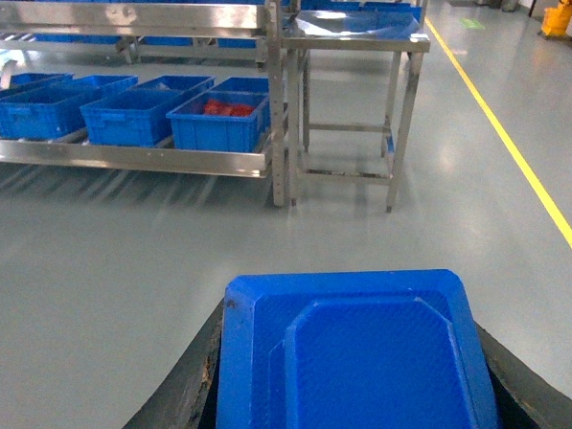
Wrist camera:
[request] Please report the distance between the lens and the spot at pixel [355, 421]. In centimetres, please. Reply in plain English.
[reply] Maybe 6 cm.
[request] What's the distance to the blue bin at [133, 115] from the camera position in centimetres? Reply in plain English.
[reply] Approximately 163 cm.
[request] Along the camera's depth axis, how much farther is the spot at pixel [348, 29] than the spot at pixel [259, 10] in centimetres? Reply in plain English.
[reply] Just about 29 cm.
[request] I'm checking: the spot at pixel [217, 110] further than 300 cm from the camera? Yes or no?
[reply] no
